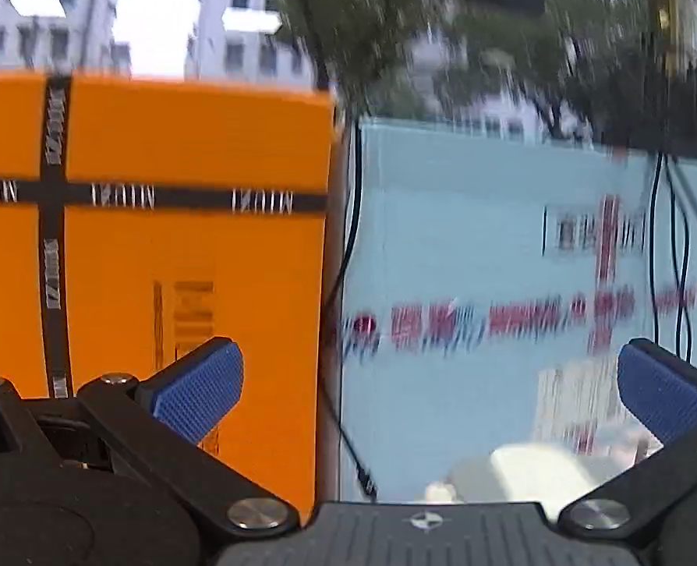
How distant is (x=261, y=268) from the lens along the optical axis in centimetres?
33.9

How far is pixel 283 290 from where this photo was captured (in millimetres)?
348

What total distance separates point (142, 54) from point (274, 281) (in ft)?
11.800

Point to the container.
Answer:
(528, 465)

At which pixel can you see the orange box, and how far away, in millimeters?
[153,224], 310 millimeters

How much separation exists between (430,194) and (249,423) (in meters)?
0.198

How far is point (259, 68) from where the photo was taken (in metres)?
3.673

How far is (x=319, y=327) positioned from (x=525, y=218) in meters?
0.191

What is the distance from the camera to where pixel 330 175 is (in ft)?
1.229

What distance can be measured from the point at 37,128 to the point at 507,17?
13.104ft

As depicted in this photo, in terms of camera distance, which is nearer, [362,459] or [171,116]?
[171,116]

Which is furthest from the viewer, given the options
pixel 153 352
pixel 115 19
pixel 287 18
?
pixel 287 18

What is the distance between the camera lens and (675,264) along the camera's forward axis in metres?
0.523

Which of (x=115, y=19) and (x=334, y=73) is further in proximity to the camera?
(x=334, y=73)

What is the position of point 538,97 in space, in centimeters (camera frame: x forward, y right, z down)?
(371.0, 129.2, -126.6)

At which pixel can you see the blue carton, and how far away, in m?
(545,278), 0.458 m

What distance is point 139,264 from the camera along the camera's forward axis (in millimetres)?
312

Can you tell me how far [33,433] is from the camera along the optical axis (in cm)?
8.2

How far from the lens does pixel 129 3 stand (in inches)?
128.49

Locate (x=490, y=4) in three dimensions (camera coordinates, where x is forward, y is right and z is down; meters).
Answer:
(3.661, 0.960, -1.938)
